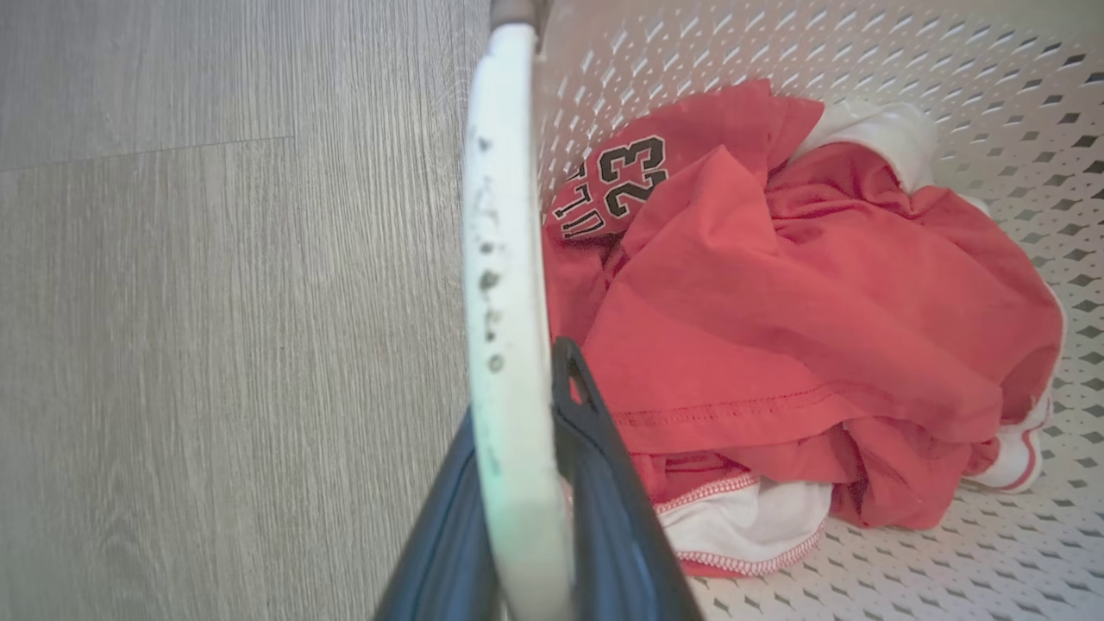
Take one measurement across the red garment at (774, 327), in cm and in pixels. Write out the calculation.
Real span ≈ 23.0 cm
Endpoints: (564, 187), (983, 467)
Span in the image = sqrt((983 - 564)^2 + (467 - 187)^2) = 504 px
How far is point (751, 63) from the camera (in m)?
0.17
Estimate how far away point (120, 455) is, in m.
0.23
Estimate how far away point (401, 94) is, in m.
0.27
